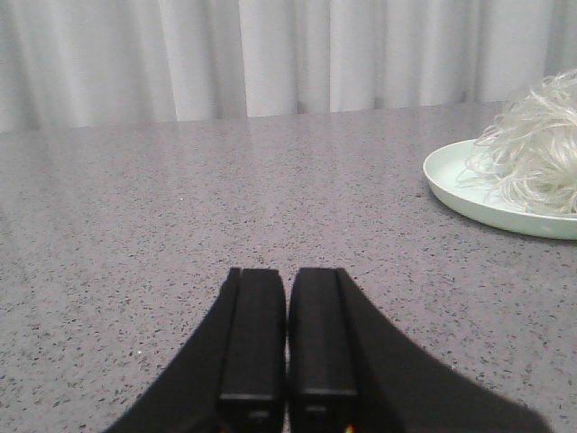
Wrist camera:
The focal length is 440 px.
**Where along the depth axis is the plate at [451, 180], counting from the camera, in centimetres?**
40.0 cm

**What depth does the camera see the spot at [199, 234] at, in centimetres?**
34.5 cm

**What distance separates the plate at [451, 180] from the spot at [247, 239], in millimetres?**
196 mm

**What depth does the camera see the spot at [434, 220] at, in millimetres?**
336 mm

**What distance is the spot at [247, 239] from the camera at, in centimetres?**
32.9 cm

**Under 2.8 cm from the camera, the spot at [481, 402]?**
no

